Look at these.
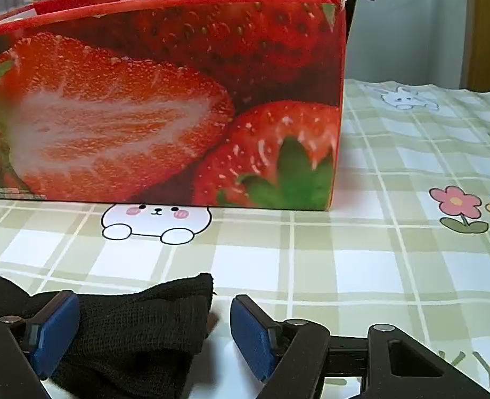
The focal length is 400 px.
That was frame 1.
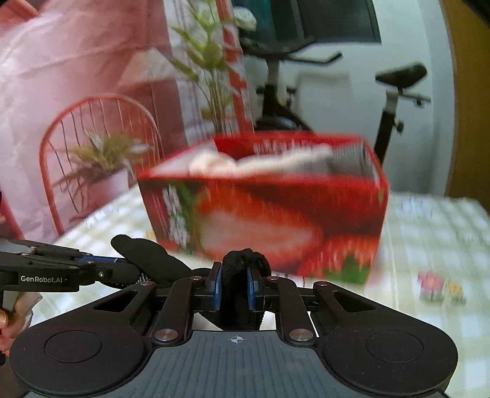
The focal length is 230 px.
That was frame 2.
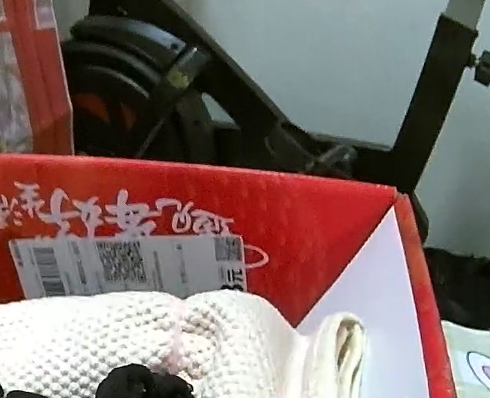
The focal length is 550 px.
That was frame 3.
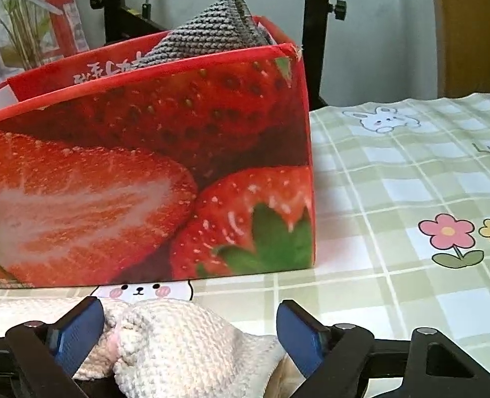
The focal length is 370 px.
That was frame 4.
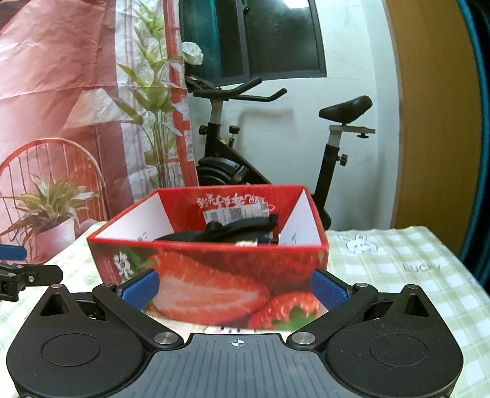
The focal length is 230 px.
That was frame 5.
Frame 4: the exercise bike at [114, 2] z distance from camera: 94.3 centimeters.
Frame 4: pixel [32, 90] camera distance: 36.8 centimeters.
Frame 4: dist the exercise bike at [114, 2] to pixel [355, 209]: 100.4 centimeters.
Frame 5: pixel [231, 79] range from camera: 140.3 centimeters.
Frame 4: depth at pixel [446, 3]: 49.6 centimeters.
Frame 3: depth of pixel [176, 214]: 25.9 centimeters.
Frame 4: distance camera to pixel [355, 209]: 26.2 centimeters.
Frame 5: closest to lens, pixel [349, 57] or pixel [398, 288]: Pixel [398, 288].
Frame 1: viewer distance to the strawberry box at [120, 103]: 21.0 centimeters.
